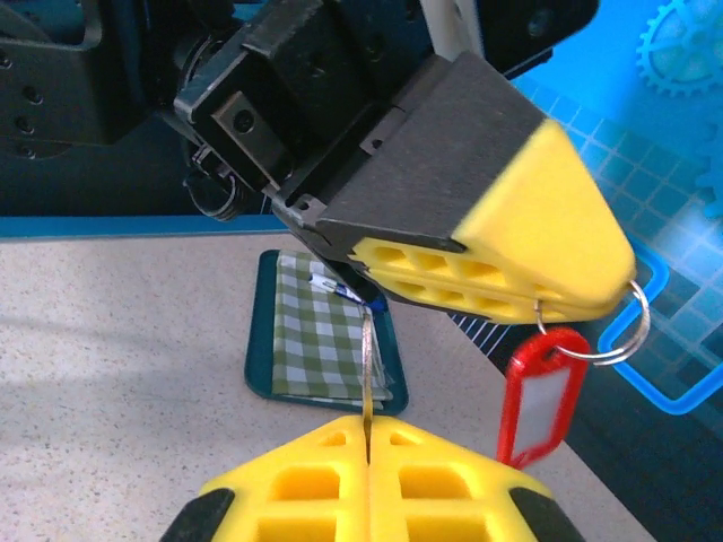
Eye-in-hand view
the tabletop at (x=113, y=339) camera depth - 0.519m
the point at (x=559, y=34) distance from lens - 0.159m
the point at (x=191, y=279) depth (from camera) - 0.646m
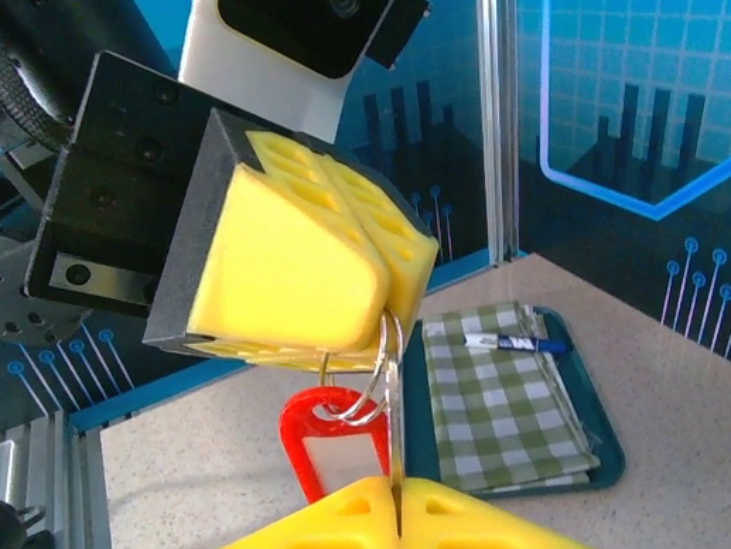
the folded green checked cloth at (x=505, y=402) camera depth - 0.628m
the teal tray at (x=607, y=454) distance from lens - 0.539m
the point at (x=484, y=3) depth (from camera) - 0.785m
